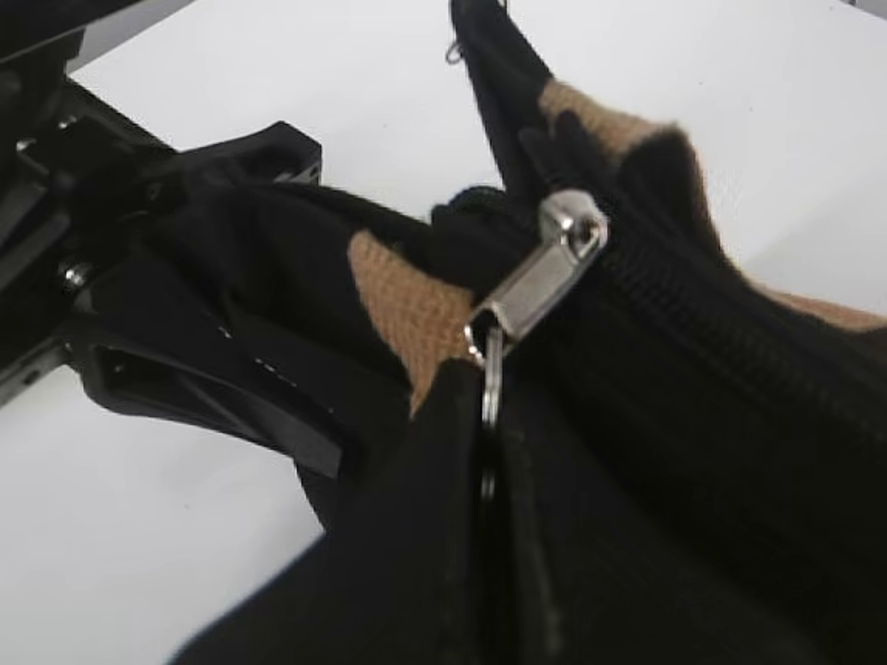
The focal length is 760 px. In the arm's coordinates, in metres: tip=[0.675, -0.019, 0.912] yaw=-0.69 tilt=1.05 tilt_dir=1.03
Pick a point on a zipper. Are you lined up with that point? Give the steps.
Zipper: at (543, 283)
Going straight down, the gripper lands at: (610, 623)
Error right in the image ~ 0.014 m (measured in the arm's xy plane; from this camera angle, the point appears left of the landing spot)
Error up in the image ~ 0.009 m
Image right, in the arm's axes = (cos(yaw), sin(yaw)) = (cos(-0.69), sin(-0.69)) = (0.771, -0.637)
Image up, in the arm's axes = (-sin(yaw), cos(yaw)) = (0.637, 0.771)
Move = error right * image right + error up * image up = 0.014 * (0.771, -0.637) + 0.009 * (0.637, 0.771) = (0.017, -0.002) m
Target = tip + move = (0.675, -0.019) + (0.017, -0.002) = (0.692, -0.021) m
Length of the move = sqrt(0.017**2 + (-0.002)**2) = 0.017 m
Lined up (within 0.02 m)? 0.017 < 0.02, so yes
